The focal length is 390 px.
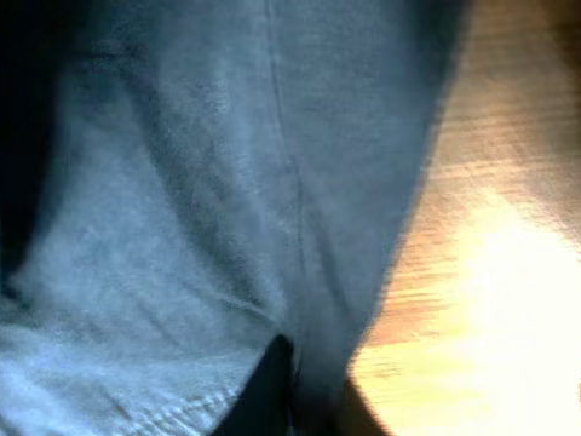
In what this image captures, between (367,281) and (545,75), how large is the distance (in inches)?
2.11

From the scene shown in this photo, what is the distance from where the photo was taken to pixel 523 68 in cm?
6.6

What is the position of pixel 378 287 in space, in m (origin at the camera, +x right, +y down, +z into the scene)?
(0.021, 0.016, 0.091)

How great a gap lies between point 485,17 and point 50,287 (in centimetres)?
11.6

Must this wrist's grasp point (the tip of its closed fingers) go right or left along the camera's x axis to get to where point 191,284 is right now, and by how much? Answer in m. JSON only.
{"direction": "left", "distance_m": 0.027}

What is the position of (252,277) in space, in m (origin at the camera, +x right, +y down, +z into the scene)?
(-0.009, 0.014, 0.096)

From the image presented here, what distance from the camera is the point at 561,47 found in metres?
0.06

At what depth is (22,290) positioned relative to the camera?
106 millimetres

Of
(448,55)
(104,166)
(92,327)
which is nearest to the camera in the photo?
(448,55)

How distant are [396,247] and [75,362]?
0.10 metres

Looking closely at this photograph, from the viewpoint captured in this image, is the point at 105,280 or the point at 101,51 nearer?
the point at 101,51

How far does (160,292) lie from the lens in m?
0.10

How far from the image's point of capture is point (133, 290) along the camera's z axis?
102mm

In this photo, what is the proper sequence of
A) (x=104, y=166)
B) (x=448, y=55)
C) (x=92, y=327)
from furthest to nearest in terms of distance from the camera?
(x=92, y=327), (x=104, y=166), (x=448, y=55)

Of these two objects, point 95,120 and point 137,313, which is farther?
point 137,313

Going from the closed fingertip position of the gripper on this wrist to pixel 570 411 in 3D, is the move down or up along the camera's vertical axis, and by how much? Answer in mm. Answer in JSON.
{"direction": "down", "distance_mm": 23}

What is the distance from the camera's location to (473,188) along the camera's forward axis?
0.253ft

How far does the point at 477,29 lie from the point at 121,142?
71mm

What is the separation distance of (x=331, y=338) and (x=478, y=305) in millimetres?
37

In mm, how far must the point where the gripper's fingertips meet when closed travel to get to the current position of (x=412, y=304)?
30

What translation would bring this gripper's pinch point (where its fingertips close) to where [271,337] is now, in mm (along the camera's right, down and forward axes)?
(-7, -3, 5)

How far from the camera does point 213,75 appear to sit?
75 millimetres

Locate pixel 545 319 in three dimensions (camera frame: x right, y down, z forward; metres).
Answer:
(0.063, 0.025, 0.094)

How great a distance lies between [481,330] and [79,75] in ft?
0.35

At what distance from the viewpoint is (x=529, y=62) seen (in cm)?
6.5

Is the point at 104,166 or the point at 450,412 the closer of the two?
the point at 104,166

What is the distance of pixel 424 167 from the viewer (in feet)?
0.25
